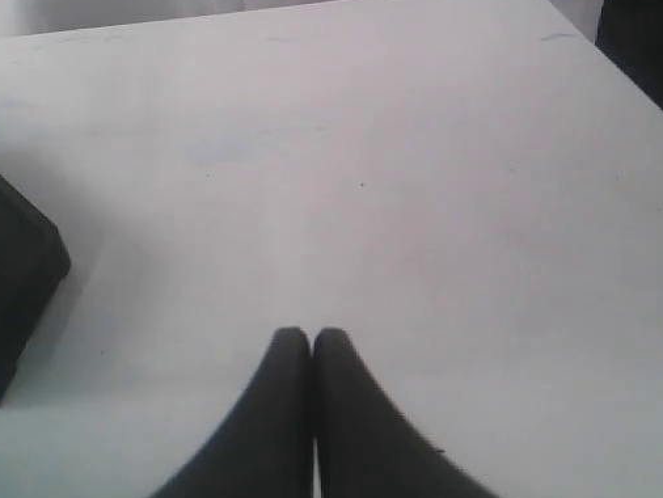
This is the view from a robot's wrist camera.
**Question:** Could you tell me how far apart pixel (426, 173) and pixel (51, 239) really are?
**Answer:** I'd say 0.240 m.

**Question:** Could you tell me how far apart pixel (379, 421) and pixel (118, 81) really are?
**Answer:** I'd say 0.558 m.

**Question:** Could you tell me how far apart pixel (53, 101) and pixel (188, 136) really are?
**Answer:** I'd say 0.154 m.

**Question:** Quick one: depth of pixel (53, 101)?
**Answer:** Its depth is about 0.555 m.

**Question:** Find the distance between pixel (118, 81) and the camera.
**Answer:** I'd say 0.576 m.

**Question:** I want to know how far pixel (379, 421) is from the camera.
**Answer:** I'd say 0.086 m.

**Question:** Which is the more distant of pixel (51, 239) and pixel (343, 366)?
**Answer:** My answer is pixel (51, 239).

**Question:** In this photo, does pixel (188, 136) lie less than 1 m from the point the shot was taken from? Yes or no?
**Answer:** Yes.

